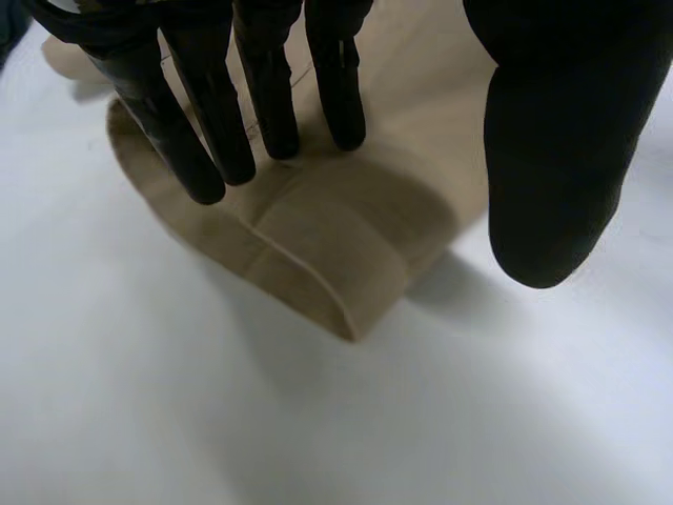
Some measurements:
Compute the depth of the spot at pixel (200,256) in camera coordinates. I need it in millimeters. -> 193 millimeters
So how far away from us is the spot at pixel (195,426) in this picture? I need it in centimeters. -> 16.0 centimeters
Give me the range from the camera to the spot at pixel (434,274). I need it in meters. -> 0.174 meters
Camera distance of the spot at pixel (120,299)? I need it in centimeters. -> 19.2 centimeters
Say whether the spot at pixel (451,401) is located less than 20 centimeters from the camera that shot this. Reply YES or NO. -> YES
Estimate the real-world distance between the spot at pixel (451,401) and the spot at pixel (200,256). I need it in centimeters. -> 12.6 centimeters
